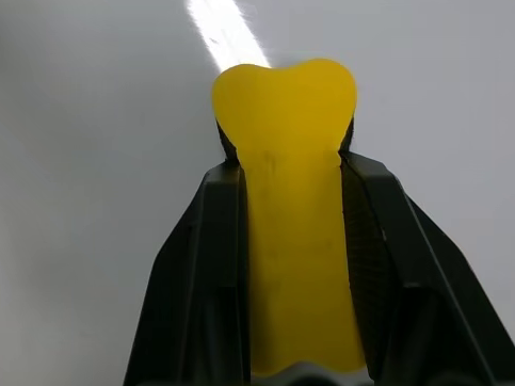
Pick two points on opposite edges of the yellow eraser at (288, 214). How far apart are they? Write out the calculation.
Real size ~ 6.1 cm
Edges: (283, 68), (294, 363)
Size in pixels = sqrt((294 - 283)**2 + (363 - 68)**2) = 295 px
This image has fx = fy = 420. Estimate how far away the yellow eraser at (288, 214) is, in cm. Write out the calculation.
Distance from the camera = focal length * real size / size in pixels = 420 * 6.1 / 295 = 8.7 cm
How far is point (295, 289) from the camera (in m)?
0.081
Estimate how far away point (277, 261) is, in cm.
8.2
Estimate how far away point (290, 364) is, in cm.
7.8
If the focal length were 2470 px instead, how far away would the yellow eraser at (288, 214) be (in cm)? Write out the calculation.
Distance from the camera = focal length * real size / size in pixels = 2470 * 6.1 / 295 = 51.1 cm
